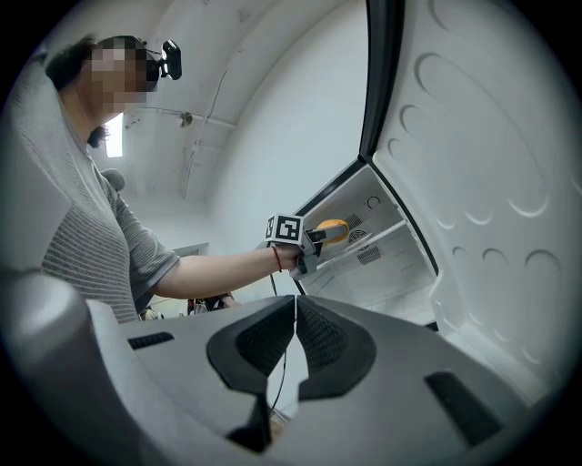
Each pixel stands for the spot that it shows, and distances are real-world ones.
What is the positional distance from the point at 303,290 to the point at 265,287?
1.53 meters

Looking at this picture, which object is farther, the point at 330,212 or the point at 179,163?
the point at 179,163

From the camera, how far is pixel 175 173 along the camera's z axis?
190.7 cm

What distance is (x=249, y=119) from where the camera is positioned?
1.39 metres

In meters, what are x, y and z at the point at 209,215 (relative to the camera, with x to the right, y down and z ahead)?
(-1.688, -0.311, 2.499)

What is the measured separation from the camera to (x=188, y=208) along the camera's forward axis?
7.494 feet

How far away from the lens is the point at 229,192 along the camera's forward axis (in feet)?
6.12

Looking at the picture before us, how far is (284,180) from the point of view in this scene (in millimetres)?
1203

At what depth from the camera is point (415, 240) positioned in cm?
37.7

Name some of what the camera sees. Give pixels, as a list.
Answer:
- orange (331, 222)

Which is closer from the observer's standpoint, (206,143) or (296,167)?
(296,167)

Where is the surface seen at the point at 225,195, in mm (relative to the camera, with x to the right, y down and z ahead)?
(-1039, -544, 1948)

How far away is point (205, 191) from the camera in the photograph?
244.9cm

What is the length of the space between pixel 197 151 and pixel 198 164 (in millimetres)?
261

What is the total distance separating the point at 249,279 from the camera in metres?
0.29

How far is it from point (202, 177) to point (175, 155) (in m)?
0.60

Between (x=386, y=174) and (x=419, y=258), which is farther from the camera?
(x=419, y=258)

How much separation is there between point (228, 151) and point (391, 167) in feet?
7.22
